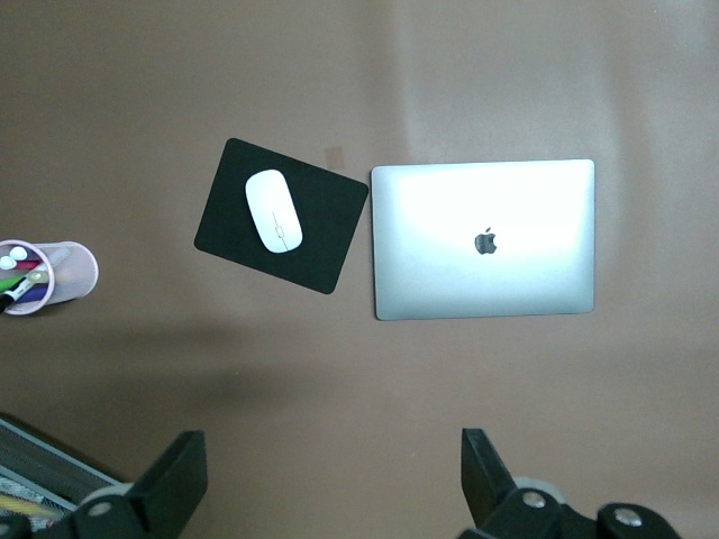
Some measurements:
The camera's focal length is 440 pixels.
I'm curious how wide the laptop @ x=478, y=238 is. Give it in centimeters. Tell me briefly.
The physical width of the laptop @ x=478, y=238 comes out to 21.1 cm.
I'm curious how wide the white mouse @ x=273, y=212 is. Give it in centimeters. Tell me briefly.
The physical width of the white mouse @ x=273, y=212 comes out to 5.7 cm.
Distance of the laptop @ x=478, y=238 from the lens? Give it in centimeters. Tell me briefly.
Seen from the camera, the laptop @ x=478, y=238 lies at a depth of 59.5 cm.
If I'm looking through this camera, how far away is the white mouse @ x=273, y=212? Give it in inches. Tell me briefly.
From the lens, the white mouse @ x=273, y=212 is about 23.0 in away.
